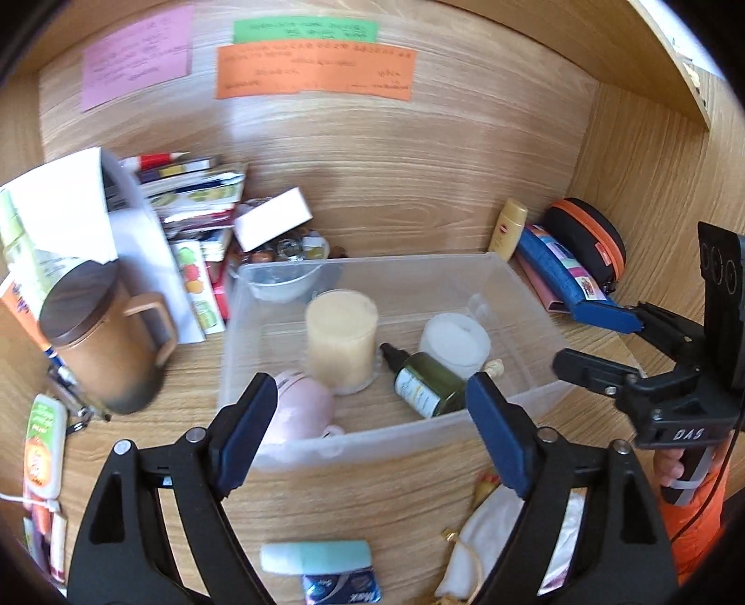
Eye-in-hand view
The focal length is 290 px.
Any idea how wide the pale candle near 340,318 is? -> From the image, the width of the pale candle near 340,318 is estimated at 48 millimetres.
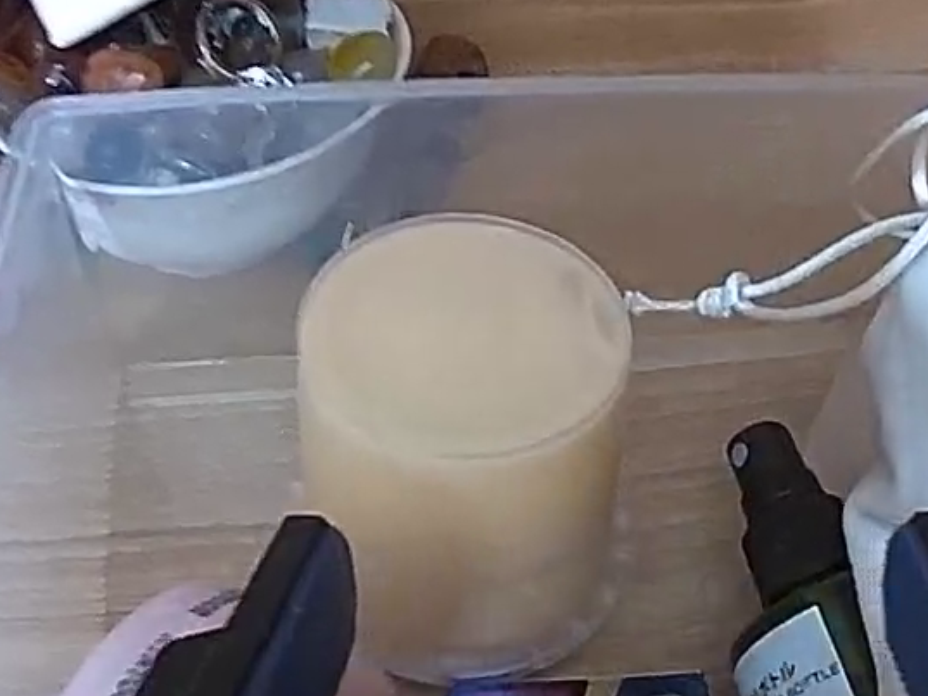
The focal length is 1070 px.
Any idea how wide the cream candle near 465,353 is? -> From the image, the width of the cream candle near 465,353 is estimated at 49 millimetres.
